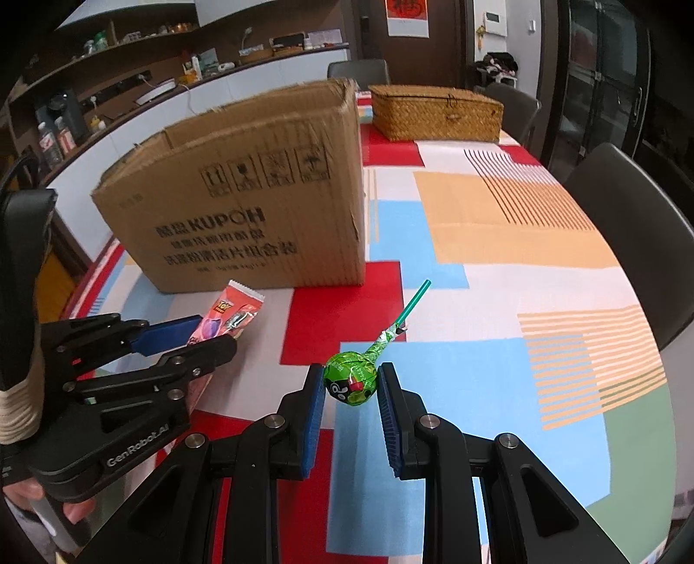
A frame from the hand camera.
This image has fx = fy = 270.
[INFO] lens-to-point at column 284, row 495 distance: 13.6 centimeters
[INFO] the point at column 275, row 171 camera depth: 13.9 centimeters
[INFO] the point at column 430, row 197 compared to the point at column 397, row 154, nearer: The point at column 430, row 197
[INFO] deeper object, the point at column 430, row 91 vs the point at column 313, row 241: The point at column 430, row 91
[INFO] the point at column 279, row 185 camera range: 14.7 centimeters
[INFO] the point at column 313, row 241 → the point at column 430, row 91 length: 46.0 centimeters
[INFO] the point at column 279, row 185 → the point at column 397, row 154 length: 32.3 centimeters
